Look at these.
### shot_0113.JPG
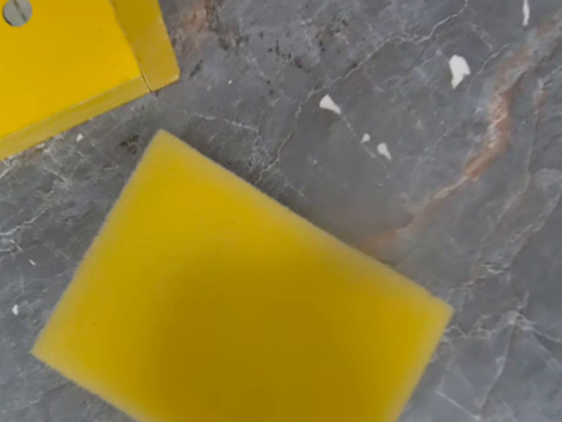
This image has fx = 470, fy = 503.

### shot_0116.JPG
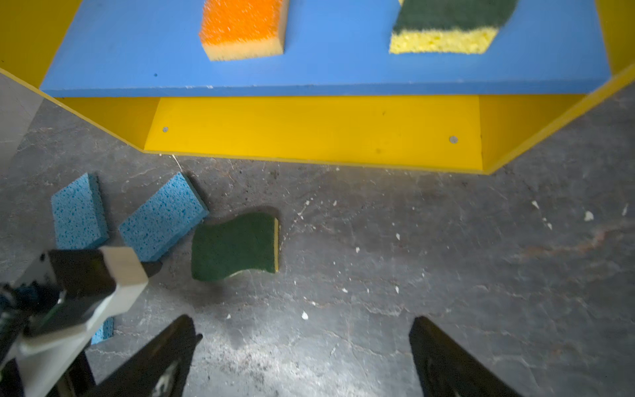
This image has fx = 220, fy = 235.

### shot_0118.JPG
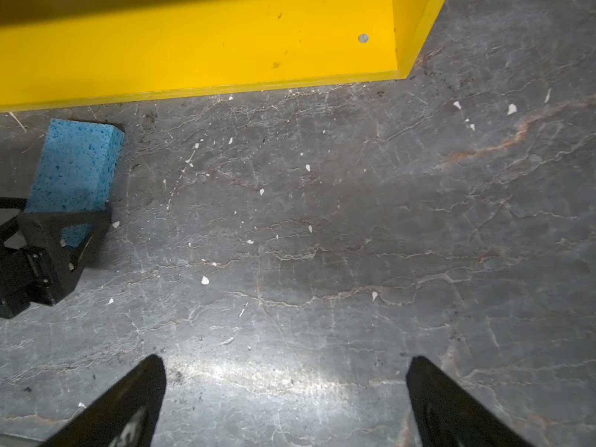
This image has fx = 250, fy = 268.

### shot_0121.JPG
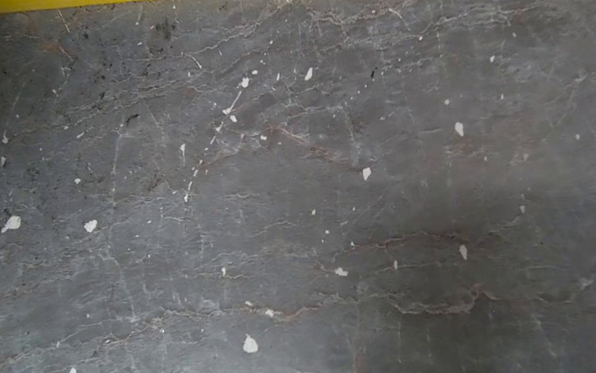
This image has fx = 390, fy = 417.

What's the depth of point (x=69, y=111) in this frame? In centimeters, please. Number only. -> 25.8
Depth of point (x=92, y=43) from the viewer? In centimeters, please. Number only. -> 26.4
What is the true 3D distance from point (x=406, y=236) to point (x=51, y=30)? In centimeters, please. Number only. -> 25.1
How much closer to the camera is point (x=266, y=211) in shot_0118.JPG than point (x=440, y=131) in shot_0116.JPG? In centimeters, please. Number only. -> 3.7
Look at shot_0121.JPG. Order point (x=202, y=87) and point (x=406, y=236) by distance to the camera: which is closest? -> point (x=406, y=236)
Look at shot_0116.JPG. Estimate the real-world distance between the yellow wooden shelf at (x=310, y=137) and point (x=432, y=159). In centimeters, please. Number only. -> 15.9
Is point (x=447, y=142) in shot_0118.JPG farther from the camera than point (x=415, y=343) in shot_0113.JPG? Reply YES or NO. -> YES
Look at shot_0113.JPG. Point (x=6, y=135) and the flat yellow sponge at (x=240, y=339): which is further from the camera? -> point (x=6, y=135)
